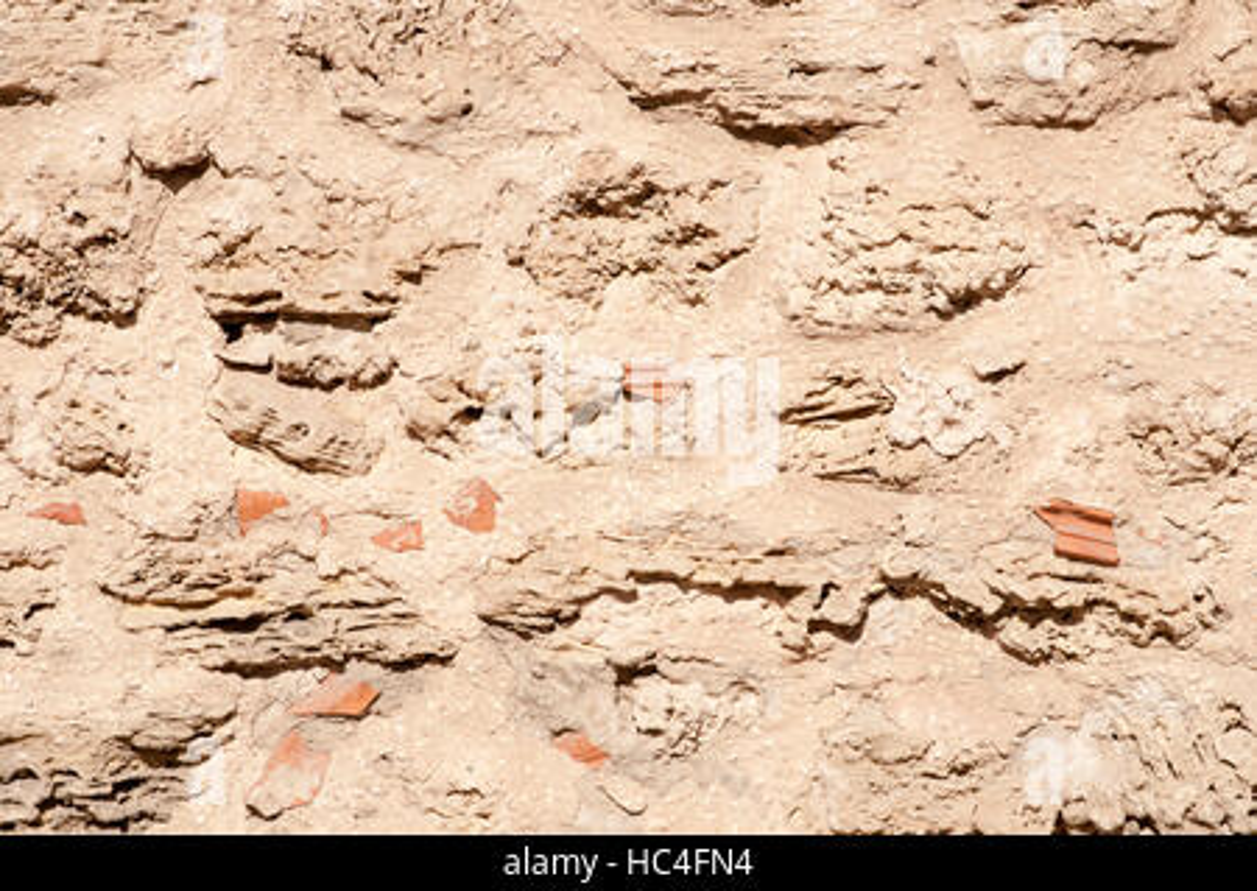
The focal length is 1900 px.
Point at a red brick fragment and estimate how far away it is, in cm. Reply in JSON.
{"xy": [336, 699], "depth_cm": 183.3}
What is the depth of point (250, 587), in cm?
181.1
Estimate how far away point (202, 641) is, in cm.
181.9
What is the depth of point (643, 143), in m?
1.730
